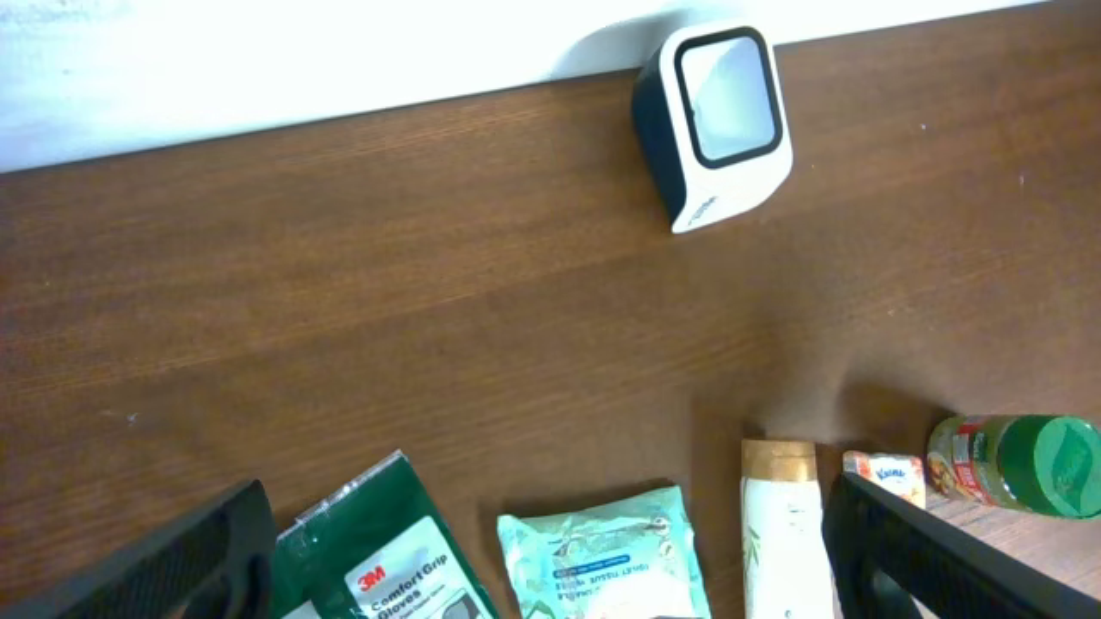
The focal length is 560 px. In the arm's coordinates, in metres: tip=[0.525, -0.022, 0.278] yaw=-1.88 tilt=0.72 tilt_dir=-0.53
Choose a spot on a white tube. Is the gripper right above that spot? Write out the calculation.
White tube: at (788, 585)
Spot straight below the gripper: (469, 461)
Error right in the picture ≈ 0.204 m
Error up in the picture ≈ -0.077 m
Picture right, in the arm's axes = (cos(yaw), sin(yaw)) = (cos(-1.88), sin(-1.88)) = (-0.304, -0.953)
Picture up, in the arm's axes = (-sin(yaw), cos(yaw)) = (0.953, -0.304)
Move = error right * picture right + error up * picture up = 0.204 * (-0.304, -0.953) + (-0.077) * (0.953, -0.304) = (-0.135, -0.171) m
New position = tip + move = (0.525, -0.022) + (-0.135, -0.171) = (0.390, -0.193) m
Length of the move = sqrt((-0.135)^2 + (-0.171)^2) = 0.218 m
Lined up (within 0.02 m)? 0.218 >= 0.02, so no
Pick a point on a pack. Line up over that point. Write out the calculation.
Pack: at (369, 561)
Spot straight below the gripper: (469, 461)
Error right in the picture ≈ -0.059 m
Error up in the picture ≈ -0.058 m
Picture right, in the arm's axes = (cos(yaw), sin(yaw)) = (cos(-1.88), sin(-1.88)) = (-0.304, -0.953)
Picture up, in the arm's axes = (-sin(yaw), cos(yaw)) = (0.953, -0.304)
Move = error right * picture right + error up * picture up = -0.059 * (-0.304, -0.953) + (-0.058) * (0.953, -0.304) = (-0.037, 0.074) m
New position = tip + move = (0.525, -0.022) + (-0.037, 0.074) = (0.488, 0.052) m
Length of the move = sqrt((-0.037)^2 + 0.074^2) = 0.083 m
Lined up to begin with (within 0.02 m)? 0.083 >= 0.02, so no
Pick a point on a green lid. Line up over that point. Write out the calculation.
Green lid: at (1050, 449)
Spot straight below the gripper: (469, 461)
Error right in the picture ≈ 0.369 m
Error up in the picture ≈ 0.009 m
Picture right, in the arm's axes = (cos(yaw), sin(yaw)) = (cos(-1.88), sin(-1.88)) = (-0.304, -0.953)
Picture up, in the arm's axes = (-sin(yaw), cos(yaw)) = (0.953, -0.304)
Move = error right * picture right + error up * picture up = 0.369 * (-0.304, -0.953) + 0.009 * (0.953, -0.304) = (-0.104, -0.354) m
New position = tip + move = (0.525, -0.022) + (-0.104, -0.354) = (0.421, -0.376) m
Length of the move = sqrt((-0.104)^2 + (-0.354)^2) = 0.369 m
Lined up to begin with (within 0.02 m)? 0.369 >= 0.02, so no
